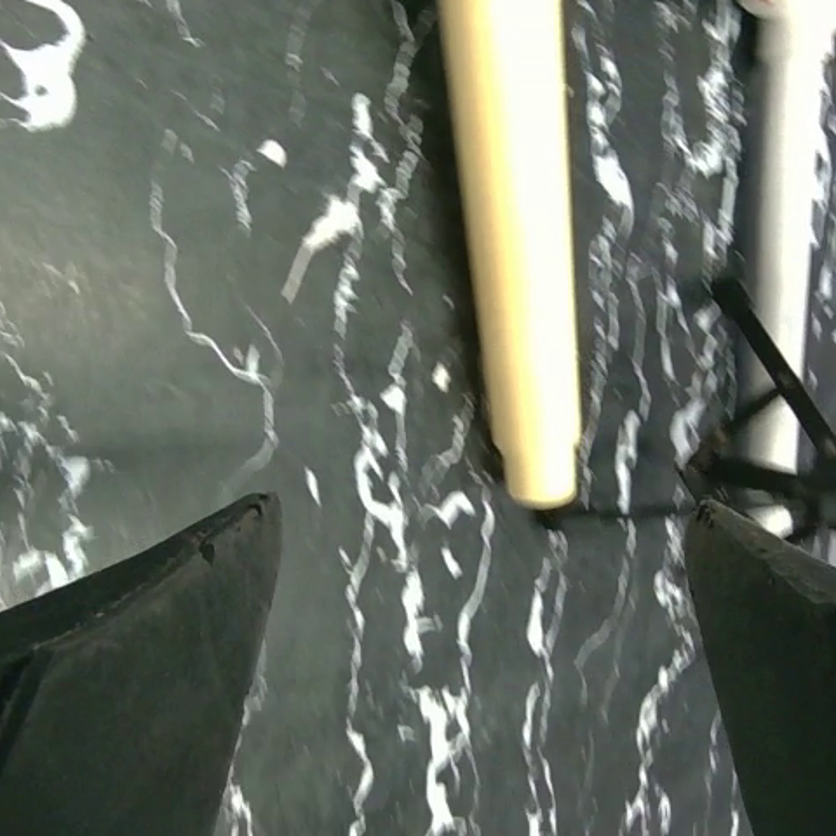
Question: Can you tell me whether moving the gripper 0.06 metres forward would bring its fingertips beyond the beige toy microphone? Reply YES or NO.
Answer: NO

Question: Is the perpendicular distance from the beige toy microphone to the gripper's pointing axis at most 0.01 metres? Reply YES or NO.
Answer: NO

